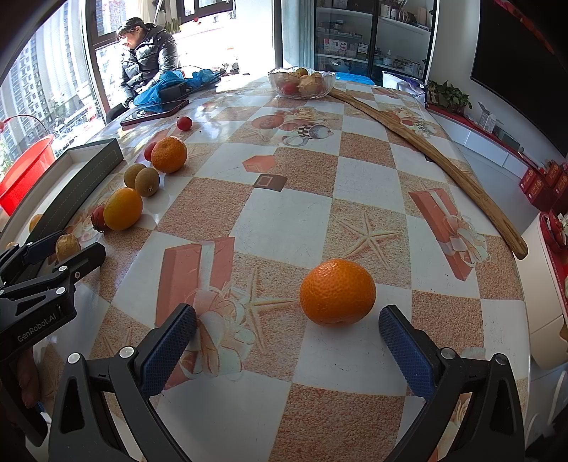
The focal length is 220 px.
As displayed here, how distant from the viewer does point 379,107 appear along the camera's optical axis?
315 millimetres

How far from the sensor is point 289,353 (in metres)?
0.100

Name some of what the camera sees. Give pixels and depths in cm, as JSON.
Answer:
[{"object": "mandarin", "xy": [337, 291], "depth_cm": 8.7}, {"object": "long wooden stick", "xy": [426, 149], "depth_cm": 20.6}]

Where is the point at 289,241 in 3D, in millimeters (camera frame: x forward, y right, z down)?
(141, 2, -1)

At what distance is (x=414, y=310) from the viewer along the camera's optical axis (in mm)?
111

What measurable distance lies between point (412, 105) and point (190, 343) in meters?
0.530

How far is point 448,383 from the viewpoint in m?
0.045

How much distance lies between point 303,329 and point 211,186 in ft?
0.443

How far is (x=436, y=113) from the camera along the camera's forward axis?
1.210m

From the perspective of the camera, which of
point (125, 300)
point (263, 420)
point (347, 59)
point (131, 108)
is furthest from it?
point (347, 59)

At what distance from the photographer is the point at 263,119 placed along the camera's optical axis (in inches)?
10.20

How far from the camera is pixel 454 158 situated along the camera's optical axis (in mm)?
211

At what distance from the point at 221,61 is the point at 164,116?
990 mm

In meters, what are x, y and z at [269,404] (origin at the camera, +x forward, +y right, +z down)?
(0.084, -0.008, 0.077)

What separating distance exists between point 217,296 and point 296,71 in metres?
0.407

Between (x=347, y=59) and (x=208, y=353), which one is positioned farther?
(x=347, y=59)

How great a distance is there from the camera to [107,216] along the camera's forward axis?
0.129m

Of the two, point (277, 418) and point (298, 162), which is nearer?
point (277, 418)
